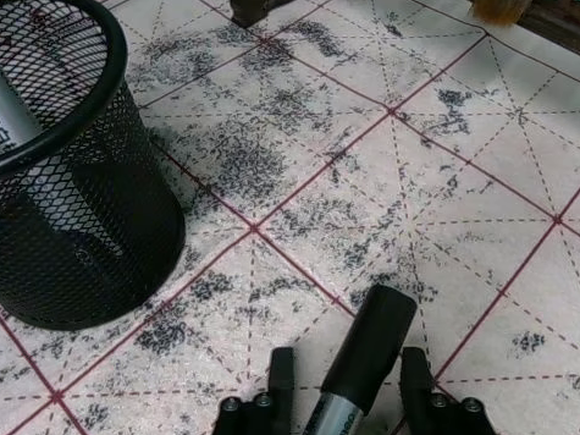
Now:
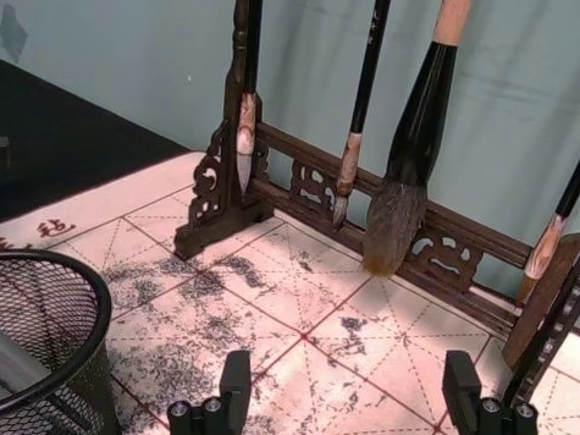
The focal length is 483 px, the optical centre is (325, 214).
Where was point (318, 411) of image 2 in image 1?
[408, 196]
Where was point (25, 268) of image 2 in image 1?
[22, 10]
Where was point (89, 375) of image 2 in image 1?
[110, 138]
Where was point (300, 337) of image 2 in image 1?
[387, 113]
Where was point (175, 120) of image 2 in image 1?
out of view
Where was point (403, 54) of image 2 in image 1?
out of view
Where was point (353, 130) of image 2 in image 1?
out of view
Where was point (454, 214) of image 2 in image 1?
out of view
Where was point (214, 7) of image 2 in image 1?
out of view
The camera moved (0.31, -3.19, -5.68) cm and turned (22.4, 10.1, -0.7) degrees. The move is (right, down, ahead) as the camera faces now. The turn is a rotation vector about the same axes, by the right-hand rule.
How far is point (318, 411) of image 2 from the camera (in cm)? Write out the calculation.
Match in image 1: (408, 196)
Lens distortion: small
Without the rotation = (408, 196) rotated by (-22.4, -10.1, 0.7) degrees = (323, 392)
Parallax in y = 392 − 411 = -19 px
Pixels from centre = 392 − 214 = 178 px
Depth = (focal length × move down − pixels from centre × move ahead) / parallax = (483 × (-3.19) − 178 × (-5.68)) / (-19) = (-1540.77 − (-1011.04)) / (-19) = -529.73 / (-19) = 27.9 cm
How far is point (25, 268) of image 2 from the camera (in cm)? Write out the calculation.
Match in image 1: (22, 10)
Lens distortion: small
Without the rotation = (22, 10) rotated by (-22.4, -10.1, 0.7) degrees = (-76, 193)
Parallax in x = -76 − 25 = -101 px
Pixels from centre = -76 − 325 = -401 px
Depth = (focal length × move right − pixels from centre × move ahead) / parallax = (483 × 0.31 − (-401) × (-5.68)) / (-101) = (149.73 − 2277.68) / (-101) = -2127.95 / (-101) = 21.1 cm
